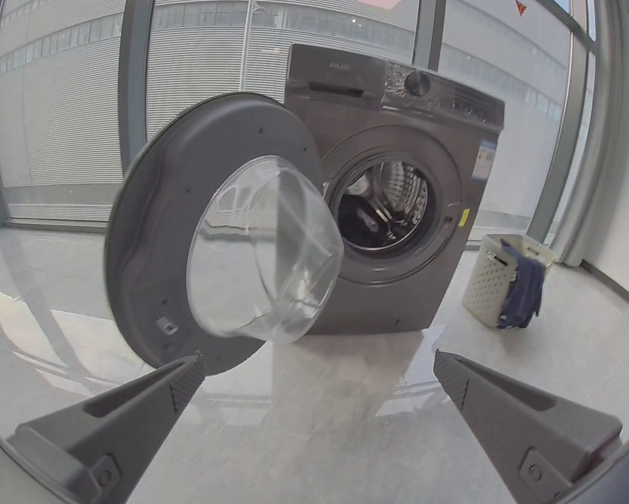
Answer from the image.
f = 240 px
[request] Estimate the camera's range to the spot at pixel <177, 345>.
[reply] 26.5 cm
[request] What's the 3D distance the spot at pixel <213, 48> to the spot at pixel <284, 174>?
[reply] 113.6 cm
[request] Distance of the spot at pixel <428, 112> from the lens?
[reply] 48.7 cm
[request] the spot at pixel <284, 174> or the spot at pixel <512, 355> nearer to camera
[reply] the spot at pixel <284, 174>
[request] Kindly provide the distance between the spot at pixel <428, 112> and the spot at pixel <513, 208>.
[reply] 177.3 cm
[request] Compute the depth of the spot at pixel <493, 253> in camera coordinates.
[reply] 86.3 cm
